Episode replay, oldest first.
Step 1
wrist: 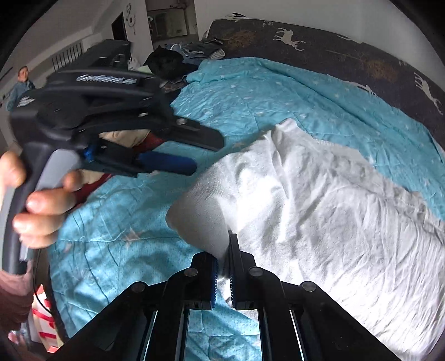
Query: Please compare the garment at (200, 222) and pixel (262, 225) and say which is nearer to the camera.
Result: the garment at (200, 222)
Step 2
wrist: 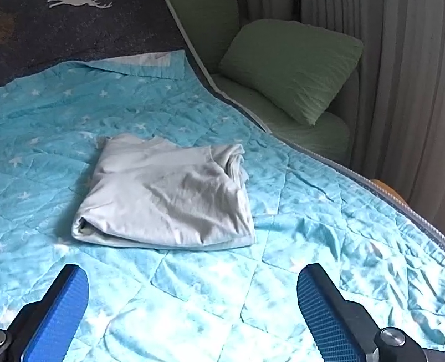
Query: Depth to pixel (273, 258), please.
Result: 369 millimeters
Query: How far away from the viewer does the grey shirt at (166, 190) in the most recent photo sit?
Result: 418 millimeters
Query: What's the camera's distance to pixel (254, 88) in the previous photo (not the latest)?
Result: 660 millimeters
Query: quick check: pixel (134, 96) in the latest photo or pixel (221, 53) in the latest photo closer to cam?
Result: pixel (134, 96) in the latest photo
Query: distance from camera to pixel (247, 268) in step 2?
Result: 351 millimeters
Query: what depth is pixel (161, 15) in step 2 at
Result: 1111 millimeters
